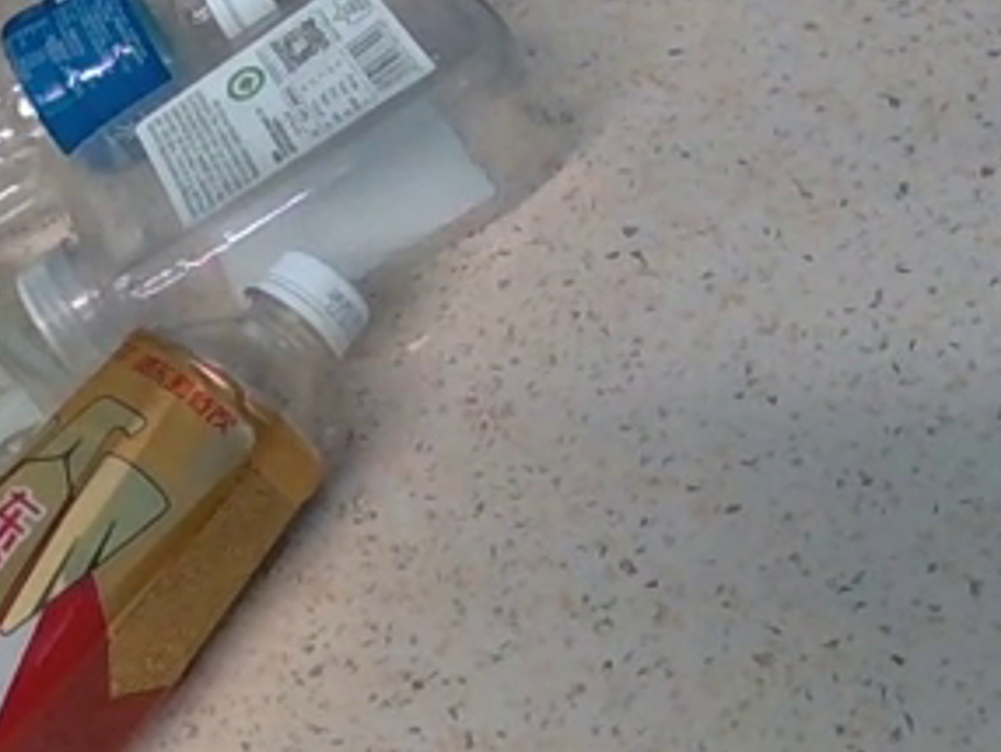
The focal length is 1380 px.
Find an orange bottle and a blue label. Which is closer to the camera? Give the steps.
Orange bottle: pixel (47, 603), depth ≈ 32.1 cm
Blue label: pixel (82, 78), depth ≈ 45.6 cm
Compare the depths: 32.1 < 45.6
Answer: orange bottle
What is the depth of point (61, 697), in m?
0.321
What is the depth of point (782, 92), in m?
0.390
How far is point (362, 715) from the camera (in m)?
0.338
